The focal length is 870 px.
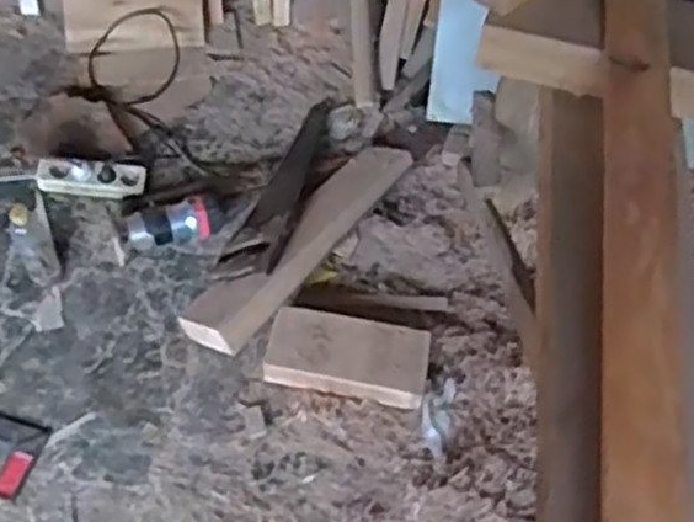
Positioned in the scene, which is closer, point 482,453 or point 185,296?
point 482,453

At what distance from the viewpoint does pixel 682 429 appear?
66.5cm

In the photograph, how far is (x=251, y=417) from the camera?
4.658 feet

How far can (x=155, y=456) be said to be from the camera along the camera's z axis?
136.8 cm

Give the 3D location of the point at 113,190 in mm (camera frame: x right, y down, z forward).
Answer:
(-443, -134, 1642)

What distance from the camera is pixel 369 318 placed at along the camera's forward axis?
1.545 metres

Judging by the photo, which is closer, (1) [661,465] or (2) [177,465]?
(1) [661,465]

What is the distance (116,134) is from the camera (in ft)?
5.639

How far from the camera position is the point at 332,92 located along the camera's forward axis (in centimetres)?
187.0

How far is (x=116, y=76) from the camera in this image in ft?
6.050

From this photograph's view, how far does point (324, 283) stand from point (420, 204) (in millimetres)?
255

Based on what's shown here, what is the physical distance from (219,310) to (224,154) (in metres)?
0.428

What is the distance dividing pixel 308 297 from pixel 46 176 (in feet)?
1.819

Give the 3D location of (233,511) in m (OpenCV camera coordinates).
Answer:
(-0.176, 0.386, 1.331)

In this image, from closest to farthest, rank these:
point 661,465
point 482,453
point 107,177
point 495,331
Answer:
point 661,465
point 482,453
point 495,331
point 107,177

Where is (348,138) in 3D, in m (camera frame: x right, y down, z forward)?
(0.003, -0.246, 1.761)

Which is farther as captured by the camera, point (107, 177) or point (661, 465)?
point (107, 177)

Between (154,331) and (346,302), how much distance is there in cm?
34.2

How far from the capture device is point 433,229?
5.393ft

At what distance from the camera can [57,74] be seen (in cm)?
183.1

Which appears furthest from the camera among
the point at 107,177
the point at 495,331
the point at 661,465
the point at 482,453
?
the point at 107,177

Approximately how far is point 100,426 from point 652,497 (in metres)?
0.992

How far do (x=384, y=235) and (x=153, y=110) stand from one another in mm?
566
